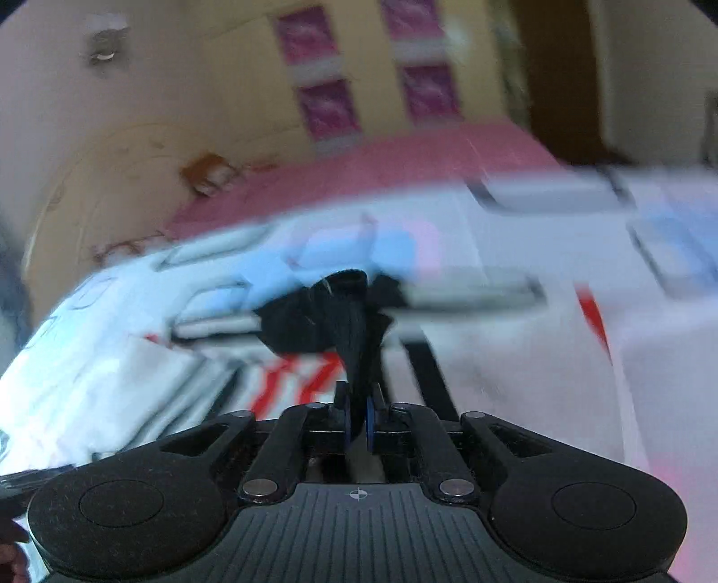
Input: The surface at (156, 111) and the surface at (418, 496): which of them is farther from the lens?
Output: the surface at (156, 111)
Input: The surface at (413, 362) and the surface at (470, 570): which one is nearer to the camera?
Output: the surface at (470, 570)
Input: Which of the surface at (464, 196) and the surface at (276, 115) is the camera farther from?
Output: the surface at (276, 115)
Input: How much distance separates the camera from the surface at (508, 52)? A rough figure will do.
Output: 1.75 metres
